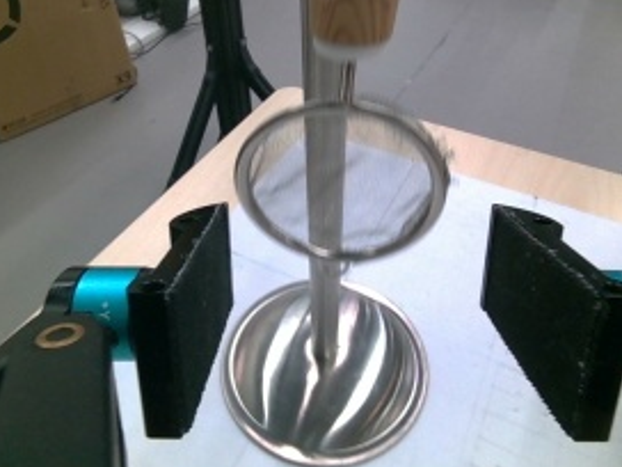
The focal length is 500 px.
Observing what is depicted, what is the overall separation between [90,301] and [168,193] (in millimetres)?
454

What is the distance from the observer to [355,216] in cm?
18.3

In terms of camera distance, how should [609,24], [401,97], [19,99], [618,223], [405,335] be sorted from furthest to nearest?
1. [609,24]
2. [401,97]
3. [19,99]
4. [618,223]
5. [405,335]

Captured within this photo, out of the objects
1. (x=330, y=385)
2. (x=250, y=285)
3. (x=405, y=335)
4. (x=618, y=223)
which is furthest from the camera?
(x=618, y=223)

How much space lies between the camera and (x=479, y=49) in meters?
2.155

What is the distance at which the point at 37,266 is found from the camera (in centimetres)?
123.8

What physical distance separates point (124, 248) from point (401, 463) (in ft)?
0.995

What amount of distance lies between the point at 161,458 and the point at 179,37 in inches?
84.55

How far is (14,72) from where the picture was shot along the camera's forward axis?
4.977 ft

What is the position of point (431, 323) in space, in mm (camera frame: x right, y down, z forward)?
(93, 70, 388)

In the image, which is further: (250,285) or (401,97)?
(401,97)

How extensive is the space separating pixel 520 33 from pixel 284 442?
2.425 m

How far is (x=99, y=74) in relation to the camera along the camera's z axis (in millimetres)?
1722

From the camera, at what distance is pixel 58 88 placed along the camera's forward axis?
1.642 m

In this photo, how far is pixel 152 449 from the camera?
0.322 meters

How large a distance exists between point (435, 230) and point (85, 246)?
1.088 metres

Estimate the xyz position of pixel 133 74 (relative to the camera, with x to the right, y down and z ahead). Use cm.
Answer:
(-65.9, -59.2, 182.5)

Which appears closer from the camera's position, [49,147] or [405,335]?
[405,335]

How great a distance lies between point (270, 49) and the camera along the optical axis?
2.152m

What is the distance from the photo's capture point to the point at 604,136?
5.568 ft

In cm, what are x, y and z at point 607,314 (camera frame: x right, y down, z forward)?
(4.2, 1.1, 7.0)

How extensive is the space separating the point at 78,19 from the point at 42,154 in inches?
17.74

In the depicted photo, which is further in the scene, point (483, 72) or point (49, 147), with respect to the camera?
point (483, 72)
